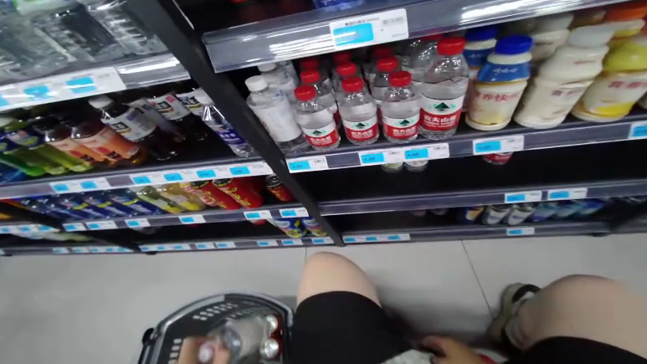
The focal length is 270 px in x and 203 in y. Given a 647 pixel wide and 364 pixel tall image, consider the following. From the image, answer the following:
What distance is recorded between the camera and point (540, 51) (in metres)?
0.363

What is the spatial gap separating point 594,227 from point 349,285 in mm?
926

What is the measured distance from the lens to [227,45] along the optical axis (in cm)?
26.8

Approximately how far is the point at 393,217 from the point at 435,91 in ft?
2.376

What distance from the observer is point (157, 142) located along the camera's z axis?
1.769ft

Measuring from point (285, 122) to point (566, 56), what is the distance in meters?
0.401

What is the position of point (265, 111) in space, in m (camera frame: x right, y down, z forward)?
(-0.091, -0.145, 0.391)

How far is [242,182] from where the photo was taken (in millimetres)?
737

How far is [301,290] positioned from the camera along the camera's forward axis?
2.025 feet

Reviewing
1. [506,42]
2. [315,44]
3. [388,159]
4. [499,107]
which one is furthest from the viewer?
[388,159]

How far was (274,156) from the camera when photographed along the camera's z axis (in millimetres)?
494

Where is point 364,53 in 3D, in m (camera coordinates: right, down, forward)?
(0.088, -0.362, 0.510)

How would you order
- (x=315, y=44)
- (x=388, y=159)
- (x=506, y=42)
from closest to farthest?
1. (x=315, y=44)
2. (x=506, y=42)
3. (x=388, y=159)

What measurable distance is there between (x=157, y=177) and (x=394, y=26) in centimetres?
59.5

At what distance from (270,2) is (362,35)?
0.267 m

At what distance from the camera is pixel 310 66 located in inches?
17.43

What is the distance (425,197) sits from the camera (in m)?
0.861

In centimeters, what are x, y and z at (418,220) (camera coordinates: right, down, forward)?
(34.5, 17.3, 105.5)

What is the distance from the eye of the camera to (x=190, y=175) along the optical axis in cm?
57.1

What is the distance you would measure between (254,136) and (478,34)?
0.409 meters

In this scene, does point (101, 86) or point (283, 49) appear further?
point (101, 86)

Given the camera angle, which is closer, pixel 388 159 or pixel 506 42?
pixel 506 42
